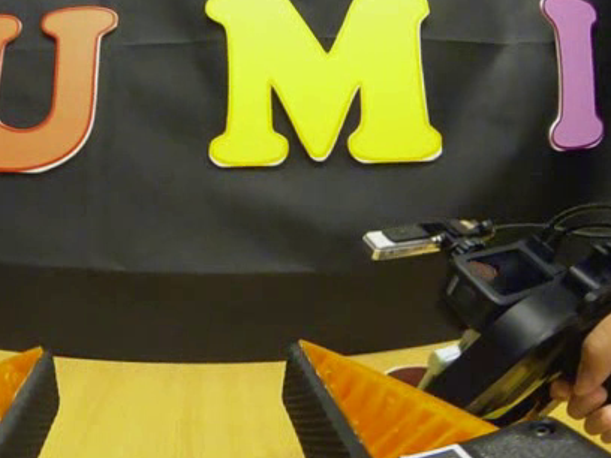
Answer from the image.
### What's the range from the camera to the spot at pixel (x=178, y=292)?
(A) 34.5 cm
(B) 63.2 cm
B

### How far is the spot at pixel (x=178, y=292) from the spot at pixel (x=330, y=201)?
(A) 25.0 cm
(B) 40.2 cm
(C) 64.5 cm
A

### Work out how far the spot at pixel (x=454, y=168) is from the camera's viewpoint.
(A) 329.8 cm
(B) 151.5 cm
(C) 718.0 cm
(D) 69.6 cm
D

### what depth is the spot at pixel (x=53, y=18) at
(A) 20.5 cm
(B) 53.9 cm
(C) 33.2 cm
B

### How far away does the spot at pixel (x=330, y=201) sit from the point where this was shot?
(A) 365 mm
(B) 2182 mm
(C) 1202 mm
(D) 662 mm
D

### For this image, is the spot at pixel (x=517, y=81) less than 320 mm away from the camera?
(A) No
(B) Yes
A

